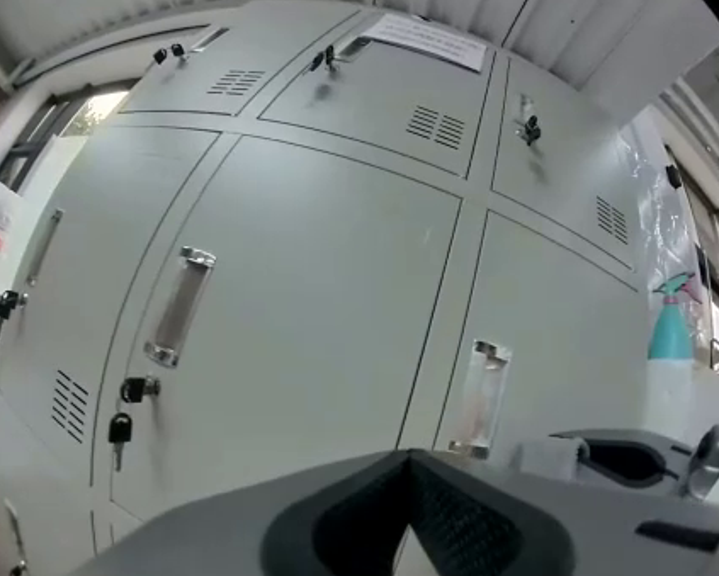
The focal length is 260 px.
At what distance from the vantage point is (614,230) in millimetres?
269

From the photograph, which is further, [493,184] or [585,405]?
[493,184]

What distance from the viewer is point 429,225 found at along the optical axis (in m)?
0.25

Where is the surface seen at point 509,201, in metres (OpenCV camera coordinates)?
(0.170, -0.108, 0.266)

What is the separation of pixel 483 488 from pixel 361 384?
0.487 feet

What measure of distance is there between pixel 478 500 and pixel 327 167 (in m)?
0.29

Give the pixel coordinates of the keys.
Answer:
[118, 432]

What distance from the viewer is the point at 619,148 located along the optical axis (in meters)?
0.34

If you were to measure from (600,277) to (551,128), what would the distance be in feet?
0.89

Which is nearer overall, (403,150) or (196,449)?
(196,449)

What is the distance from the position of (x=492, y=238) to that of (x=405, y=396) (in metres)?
0.18

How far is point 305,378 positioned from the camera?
20.2cm

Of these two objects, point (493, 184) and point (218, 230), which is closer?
point (218, 230)

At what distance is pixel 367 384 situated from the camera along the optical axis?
0.20m

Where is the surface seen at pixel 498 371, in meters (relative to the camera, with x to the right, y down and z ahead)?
(0.128, 0.075, 0.204)

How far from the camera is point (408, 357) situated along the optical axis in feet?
0.68

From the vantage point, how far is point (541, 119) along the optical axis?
1.086ft

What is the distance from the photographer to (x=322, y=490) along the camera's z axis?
65 mm
